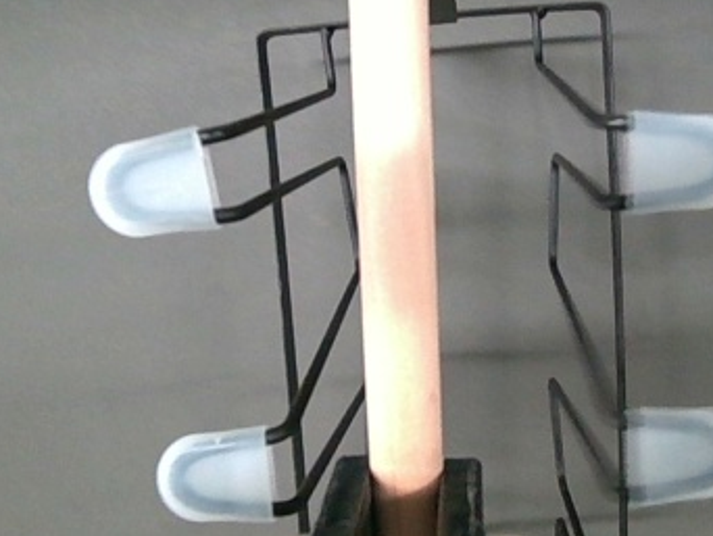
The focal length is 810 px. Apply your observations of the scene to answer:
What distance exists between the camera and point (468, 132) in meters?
0.36

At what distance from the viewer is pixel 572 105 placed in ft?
1.10

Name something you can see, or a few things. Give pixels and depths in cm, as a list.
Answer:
- wooden rod (397, 207): 13.9 cm

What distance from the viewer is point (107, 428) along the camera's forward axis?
1.375ft

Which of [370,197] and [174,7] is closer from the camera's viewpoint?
[370,197]

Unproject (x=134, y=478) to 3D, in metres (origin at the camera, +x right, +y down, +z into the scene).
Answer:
(-0.109, 0.104, 0.422)

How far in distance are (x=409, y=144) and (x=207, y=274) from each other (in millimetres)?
271

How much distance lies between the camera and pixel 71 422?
0.42 meters

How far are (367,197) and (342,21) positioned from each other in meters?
0.24

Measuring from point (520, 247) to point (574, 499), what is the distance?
5.07 inches

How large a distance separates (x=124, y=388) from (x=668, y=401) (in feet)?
0.87

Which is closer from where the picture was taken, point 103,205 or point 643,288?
point 103,205

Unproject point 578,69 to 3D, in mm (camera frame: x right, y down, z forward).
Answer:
(100, -89, 352)

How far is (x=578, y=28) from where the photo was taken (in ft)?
1.14

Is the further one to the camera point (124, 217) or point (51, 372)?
point (51, 372)

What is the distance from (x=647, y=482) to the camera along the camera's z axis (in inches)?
6.51

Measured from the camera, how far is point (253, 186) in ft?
1.26

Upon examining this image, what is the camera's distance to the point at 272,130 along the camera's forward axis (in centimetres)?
37.0
